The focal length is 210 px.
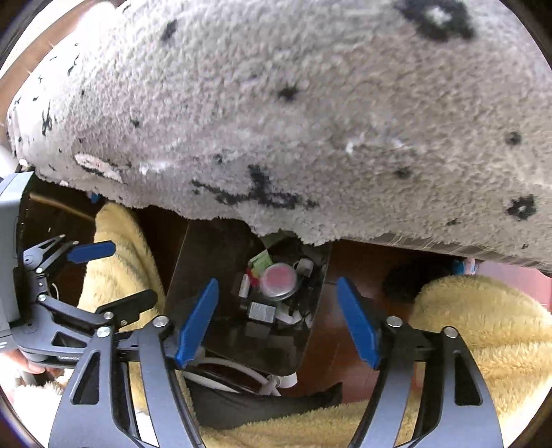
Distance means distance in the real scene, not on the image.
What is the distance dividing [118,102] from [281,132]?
0.339 ft

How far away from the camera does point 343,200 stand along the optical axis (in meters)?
0.123

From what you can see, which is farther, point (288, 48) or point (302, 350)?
point (302, 350)

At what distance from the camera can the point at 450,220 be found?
0.335ft

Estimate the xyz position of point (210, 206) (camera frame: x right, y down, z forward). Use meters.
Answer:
(-0.062, -0.019, 0.197)

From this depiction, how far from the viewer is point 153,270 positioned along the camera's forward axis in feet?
1.310

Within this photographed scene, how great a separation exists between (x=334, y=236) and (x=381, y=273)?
33.1 cm

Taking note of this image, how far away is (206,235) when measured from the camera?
301mm

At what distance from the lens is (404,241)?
0.505 ft

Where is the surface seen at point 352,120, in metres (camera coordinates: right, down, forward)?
(0.030, -0.042, 0.072)

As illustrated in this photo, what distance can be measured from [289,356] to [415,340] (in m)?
0.187

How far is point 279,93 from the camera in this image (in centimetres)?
7.1

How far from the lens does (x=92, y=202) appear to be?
22.30 inches

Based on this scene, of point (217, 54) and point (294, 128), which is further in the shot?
point (294, 128)

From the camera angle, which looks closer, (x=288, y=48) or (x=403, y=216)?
(x=288, y=48)

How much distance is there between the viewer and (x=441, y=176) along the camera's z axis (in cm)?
7.7

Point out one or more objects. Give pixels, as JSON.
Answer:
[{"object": "pink cup", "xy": [279, 279]}, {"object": "labelled box", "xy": [262, 312]}]
